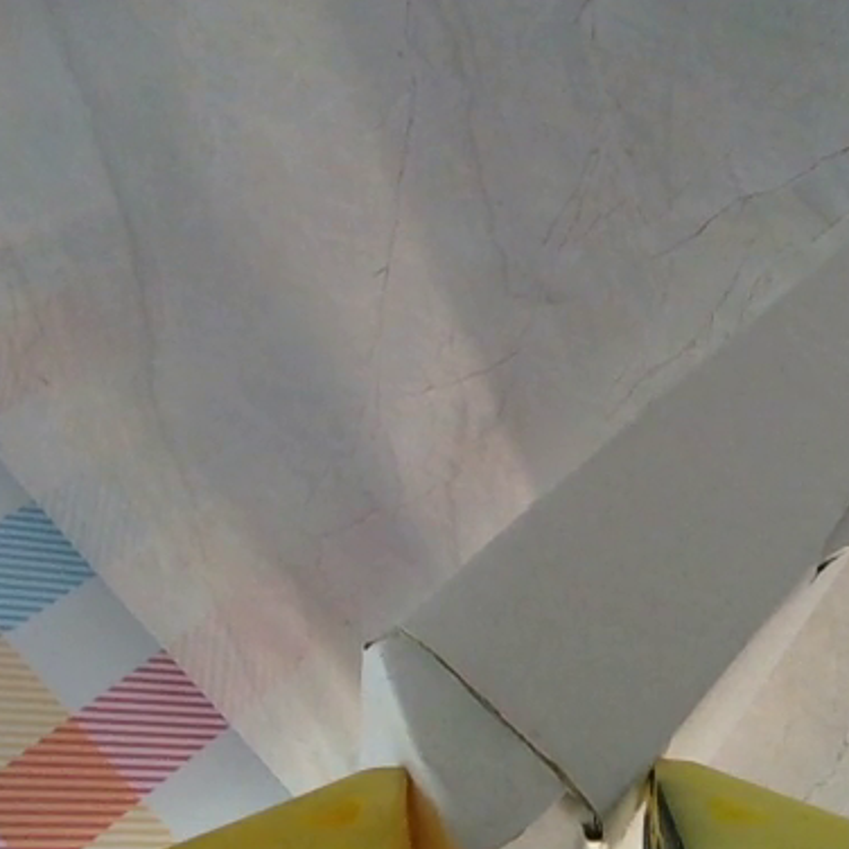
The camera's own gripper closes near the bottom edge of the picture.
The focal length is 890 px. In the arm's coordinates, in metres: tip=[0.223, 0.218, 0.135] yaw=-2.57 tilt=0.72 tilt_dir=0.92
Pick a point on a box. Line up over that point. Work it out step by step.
Box: pixel (712, 518)
Going straight down, the gripper lands at: (534, 809)
Offset right in the picture ≈ -0.002 m
Offset up in the picture ≈ 0.014 m
Picture right, in the arm's axes = (cos(yaw), sin(yaw)) = (cos(-2.57), sin(-2.57)) = (-0.841, -0.541)
Picture up, in the arm's axes = (-sin(yaw), cos(yaw)) = (0.541, -0.841)
Move = offset right × picture right + offset up × picture up = -0.002 × (-0.841, -0.541) + 0.014 × (0.541, -0.841) = (0.009, -0.011) m
New position = tip + move = (0.223, 0.218) + (0.009, -0.011) = (0.232, 0.207) m
Distance to move = √(0.009² + (-0.011)²) = 0.014 m
Lined up already (within 0.02 m)? 0.014 < 0.02, so yes
